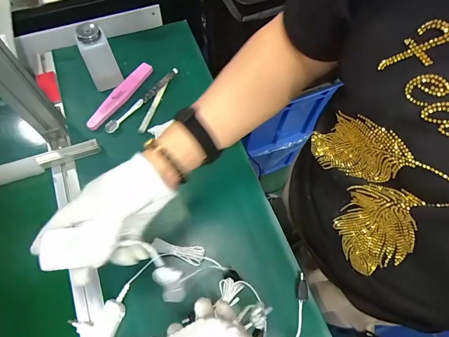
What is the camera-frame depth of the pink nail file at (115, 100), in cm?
57.5
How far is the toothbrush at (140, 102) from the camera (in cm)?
57.3
